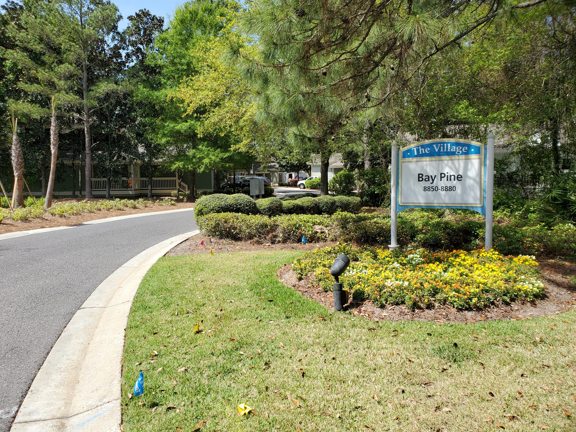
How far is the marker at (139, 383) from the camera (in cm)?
290.0
